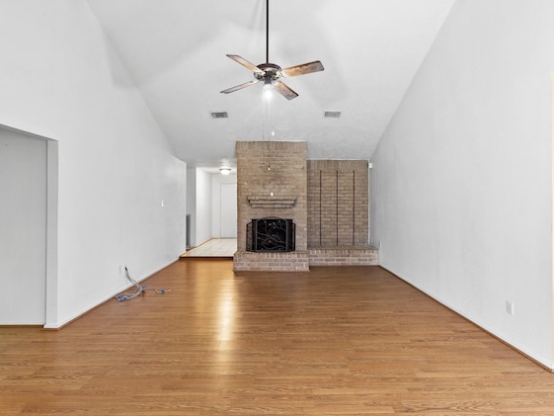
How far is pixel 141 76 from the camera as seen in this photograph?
519 centimetres

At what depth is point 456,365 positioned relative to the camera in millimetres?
2656

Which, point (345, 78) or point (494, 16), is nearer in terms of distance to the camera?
point (494, 16)

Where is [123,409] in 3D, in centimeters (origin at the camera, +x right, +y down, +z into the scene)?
(-92, 121, 213)

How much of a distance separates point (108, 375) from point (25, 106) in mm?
2379

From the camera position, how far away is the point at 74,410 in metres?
2.12

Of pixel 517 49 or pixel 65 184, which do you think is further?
pixel 65 184

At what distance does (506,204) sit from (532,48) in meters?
1.23

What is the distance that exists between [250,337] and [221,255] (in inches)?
195

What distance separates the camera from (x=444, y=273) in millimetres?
4131

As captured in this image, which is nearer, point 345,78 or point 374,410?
point 374,410

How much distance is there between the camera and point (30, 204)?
11.7 ft

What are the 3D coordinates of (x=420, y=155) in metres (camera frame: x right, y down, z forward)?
(2.00, -0.73, 4.86)

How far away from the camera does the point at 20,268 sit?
3.57 m

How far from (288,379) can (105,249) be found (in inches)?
122

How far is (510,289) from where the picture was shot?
2965 millimetres

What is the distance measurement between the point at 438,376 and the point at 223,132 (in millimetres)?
5410

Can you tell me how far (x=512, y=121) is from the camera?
9.57 ft

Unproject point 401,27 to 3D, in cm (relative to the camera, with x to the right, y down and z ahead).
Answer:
(158, -229, 442)

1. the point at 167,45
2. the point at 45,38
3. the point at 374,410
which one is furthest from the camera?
the point at 167,45

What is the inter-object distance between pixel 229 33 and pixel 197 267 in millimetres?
4257

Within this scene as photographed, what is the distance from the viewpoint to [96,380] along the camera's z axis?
8.10 feet

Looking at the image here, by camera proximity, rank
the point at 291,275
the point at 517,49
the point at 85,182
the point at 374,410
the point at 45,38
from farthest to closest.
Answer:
the point at 291,275
the point at 85,182
the point at 45,38
the point at 517,49
the point at 374,410
